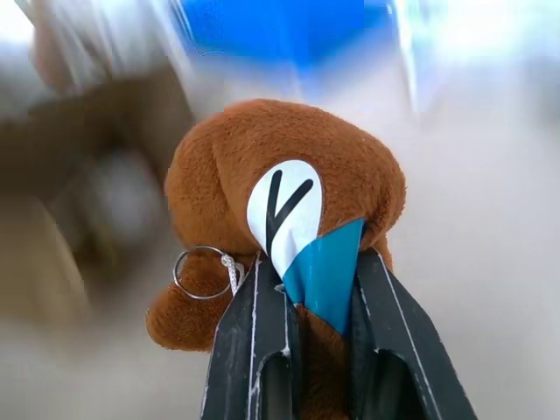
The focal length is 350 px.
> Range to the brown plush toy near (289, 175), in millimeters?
74 millimeters
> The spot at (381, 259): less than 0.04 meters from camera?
no
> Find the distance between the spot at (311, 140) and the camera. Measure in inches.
3.1 inches
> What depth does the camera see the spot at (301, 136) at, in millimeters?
79 millimeters
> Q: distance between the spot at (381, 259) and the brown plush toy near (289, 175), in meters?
0.028 meters
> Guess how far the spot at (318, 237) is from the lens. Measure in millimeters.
68 millimeters
